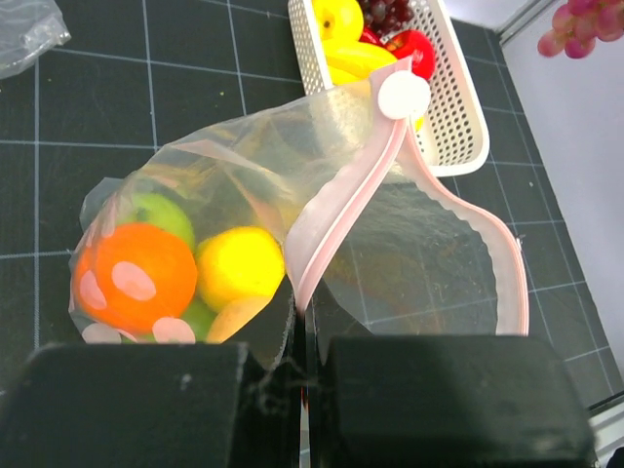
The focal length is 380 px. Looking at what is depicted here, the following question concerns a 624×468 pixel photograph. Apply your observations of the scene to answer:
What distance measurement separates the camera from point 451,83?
0.54 meters

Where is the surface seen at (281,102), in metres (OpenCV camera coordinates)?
(-0.040, -0.169, 0.487)

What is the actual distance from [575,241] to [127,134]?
2.371 ft

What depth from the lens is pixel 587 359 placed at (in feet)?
1.93

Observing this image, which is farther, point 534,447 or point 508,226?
point 508,226

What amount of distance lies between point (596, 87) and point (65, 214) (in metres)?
0.82

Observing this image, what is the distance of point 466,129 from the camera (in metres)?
0.52

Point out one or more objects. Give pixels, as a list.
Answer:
- lemon (239, 266)

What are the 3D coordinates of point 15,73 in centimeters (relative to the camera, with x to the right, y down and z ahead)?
(-27.9, -15.2, 35.5)

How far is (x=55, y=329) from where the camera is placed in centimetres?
31.6

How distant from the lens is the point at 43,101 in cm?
36.5

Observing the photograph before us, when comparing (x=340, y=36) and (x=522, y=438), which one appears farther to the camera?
(x=340, y=36)

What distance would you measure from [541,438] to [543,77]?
89.6 cm

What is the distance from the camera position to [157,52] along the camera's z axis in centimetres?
43.4

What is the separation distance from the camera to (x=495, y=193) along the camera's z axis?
613 mm

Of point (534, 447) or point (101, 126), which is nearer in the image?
point (534, 447)

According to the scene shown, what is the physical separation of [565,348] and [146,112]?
66.0 centimetres

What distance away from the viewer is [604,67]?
0.65m
